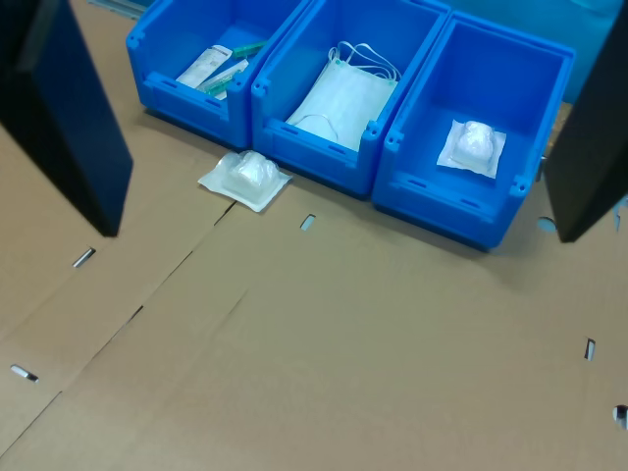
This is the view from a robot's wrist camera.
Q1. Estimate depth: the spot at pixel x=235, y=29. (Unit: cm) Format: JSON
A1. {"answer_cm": 86.4}

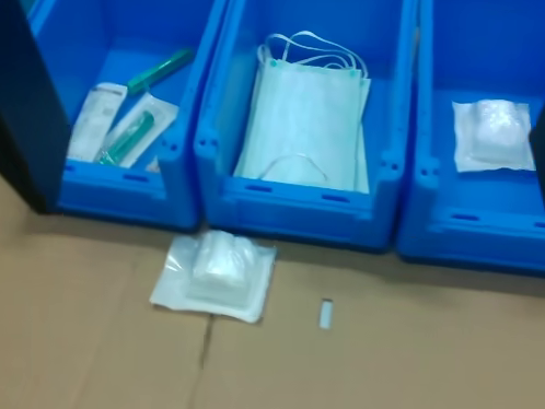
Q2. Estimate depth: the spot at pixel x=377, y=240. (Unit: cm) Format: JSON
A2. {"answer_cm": 53.2}

